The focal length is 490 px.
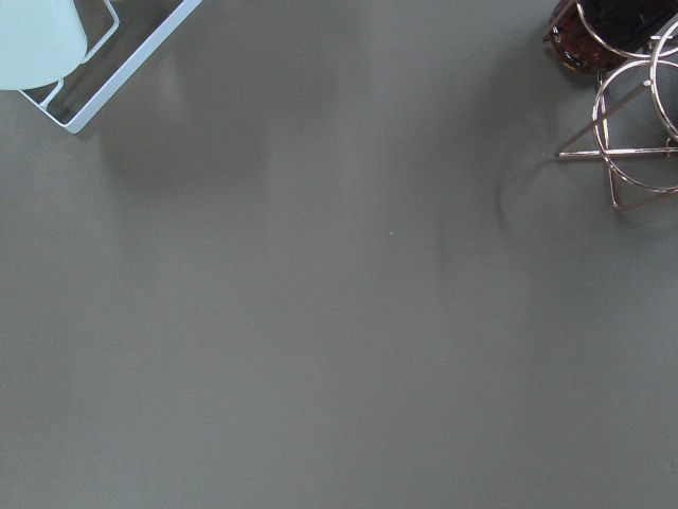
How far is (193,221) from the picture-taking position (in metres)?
0.363

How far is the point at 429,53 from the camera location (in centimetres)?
37.9

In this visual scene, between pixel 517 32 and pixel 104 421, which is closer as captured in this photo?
pixel 104 421

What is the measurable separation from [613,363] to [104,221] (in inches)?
15.21

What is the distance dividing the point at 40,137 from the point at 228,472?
0.282 metres

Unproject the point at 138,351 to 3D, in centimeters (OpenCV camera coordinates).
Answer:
(-14.4, 6.7, 35.3)

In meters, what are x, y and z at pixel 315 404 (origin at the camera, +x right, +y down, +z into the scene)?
(-0.017, 0.105, 0.351)

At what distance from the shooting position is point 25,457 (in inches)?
13.57

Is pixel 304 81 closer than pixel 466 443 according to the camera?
No

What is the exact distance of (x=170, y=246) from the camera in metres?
0.361

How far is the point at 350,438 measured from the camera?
0.349 meters

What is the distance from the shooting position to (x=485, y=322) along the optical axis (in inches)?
14.13

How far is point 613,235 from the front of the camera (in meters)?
0.367

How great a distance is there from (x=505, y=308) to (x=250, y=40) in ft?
0.913

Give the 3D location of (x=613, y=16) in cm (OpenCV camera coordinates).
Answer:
(18.5, -16.3, 33.1)

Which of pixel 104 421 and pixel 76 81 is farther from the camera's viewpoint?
pixel 76 81

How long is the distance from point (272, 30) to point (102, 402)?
30.3 cm

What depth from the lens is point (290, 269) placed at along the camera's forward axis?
361 millimetres

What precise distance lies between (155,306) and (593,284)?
1.053 ft

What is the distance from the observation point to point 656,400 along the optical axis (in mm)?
355

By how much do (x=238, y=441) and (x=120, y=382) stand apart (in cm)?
9.5
